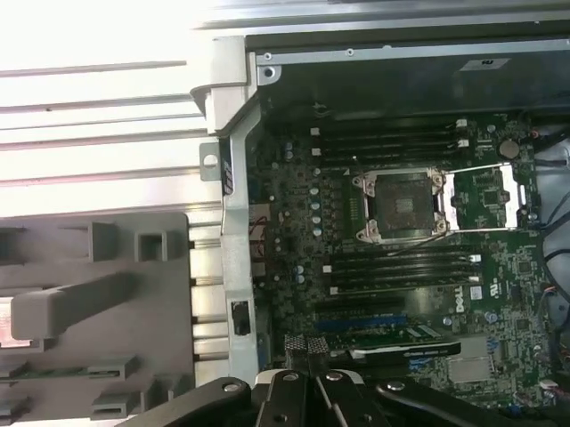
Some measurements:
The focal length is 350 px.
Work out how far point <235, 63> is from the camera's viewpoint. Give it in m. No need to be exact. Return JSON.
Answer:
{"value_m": 0.21}
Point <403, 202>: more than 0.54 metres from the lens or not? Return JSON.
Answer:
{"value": false}
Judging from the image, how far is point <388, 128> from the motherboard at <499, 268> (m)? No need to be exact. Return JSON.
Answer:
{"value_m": 0.18}
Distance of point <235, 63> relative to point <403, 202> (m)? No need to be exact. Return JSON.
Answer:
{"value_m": 0.23}
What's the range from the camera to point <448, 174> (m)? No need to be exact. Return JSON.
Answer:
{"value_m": 0.35}
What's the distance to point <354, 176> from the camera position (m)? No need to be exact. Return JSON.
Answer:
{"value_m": 0.36}
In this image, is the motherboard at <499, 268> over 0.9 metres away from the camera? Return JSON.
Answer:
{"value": false}
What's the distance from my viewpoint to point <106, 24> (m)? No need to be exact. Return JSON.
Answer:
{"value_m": 0.38}
